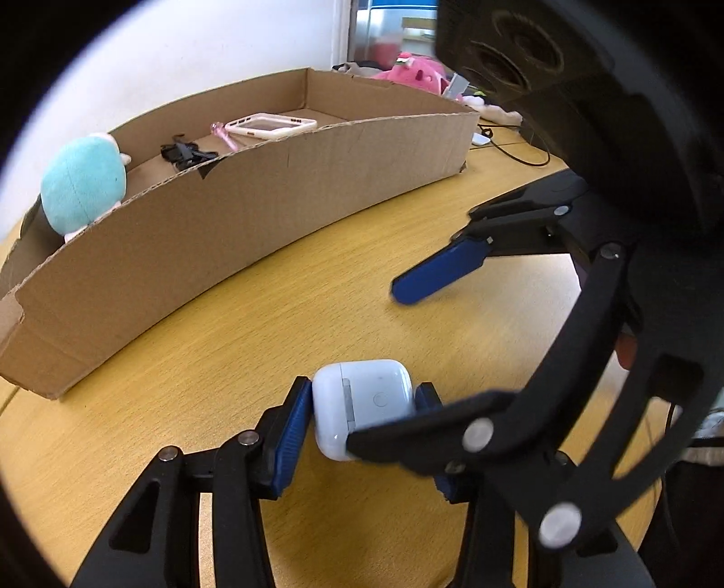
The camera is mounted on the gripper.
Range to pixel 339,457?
About 9.5 cm.
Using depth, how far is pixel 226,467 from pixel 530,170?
About 47.4 cm.
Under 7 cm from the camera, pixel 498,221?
No.
